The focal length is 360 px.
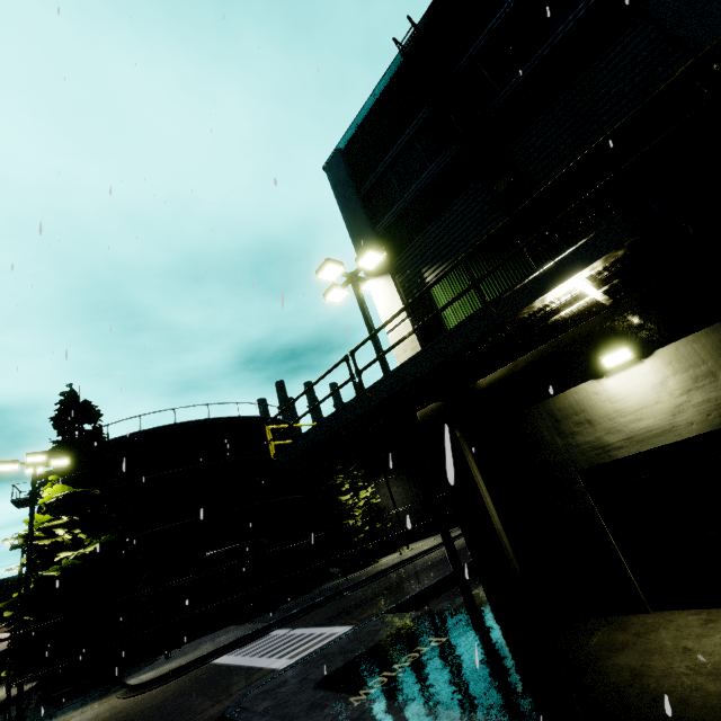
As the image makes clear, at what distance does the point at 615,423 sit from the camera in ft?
21.7

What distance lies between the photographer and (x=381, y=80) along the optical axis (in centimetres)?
1152

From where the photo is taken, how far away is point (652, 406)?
6.23 meters

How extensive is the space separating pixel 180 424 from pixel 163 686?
46.4 ft

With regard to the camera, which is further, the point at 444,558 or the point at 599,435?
the point at 444,558

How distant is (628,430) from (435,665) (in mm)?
5643

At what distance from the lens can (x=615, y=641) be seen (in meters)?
5.59

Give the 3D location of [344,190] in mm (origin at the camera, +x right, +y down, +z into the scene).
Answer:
(-574, -5960, 12672)

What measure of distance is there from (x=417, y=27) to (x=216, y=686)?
67.1ft

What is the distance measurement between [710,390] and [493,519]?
4613 millimetres

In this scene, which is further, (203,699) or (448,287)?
(203,699)

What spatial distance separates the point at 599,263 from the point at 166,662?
69.1 feet

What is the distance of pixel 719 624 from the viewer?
5.14m

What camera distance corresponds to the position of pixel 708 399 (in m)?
5.73

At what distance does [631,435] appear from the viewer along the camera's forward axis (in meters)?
6.43

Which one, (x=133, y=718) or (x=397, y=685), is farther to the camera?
(x=133, y=718)

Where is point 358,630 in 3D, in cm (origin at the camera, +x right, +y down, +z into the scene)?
(-5, 804, 1074)

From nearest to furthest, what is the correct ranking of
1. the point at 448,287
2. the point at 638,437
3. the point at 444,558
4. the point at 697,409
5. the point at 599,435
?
the point at 697,409
the point at 638,437
the point at 599,435
the point at 448,287
the point at 444,558

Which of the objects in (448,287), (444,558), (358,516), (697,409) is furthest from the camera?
(358,516)

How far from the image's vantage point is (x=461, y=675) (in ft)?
20.1

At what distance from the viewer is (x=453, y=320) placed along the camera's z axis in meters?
9.30

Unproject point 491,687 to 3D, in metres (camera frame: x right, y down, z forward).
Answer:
(1.99, 4.96, 5.46)

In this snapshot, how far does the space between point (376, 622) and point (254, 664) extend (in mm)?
4635
